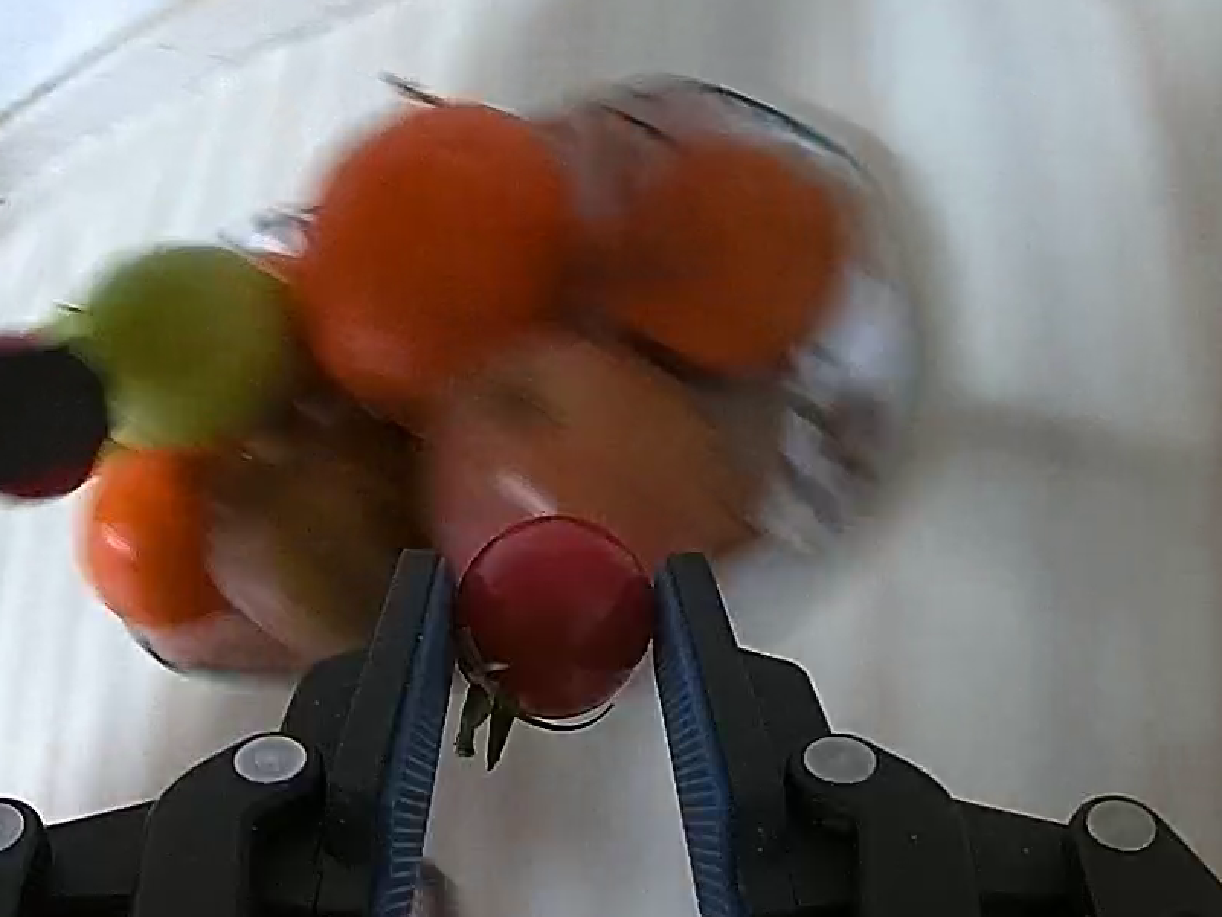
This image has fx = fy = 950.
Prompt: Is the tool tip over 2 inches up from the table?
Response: Yes

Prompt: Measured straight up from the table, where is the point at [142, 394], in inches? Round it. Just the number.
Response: 4

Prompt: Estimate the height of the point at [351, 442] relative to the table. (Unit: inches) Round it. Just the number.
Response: 2

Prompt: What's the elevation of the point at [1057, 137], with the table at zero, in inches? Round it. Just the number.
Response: 0

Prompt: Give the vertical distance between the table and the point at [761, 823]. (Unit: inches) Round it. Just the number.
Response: 5

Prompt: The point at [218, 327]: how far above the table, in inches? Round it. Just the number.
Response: 3

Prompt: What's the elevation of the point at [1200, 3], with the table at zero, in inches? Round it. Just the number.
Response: 0

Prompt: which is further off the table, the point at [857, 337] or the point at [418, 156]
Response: point at [418, 156]

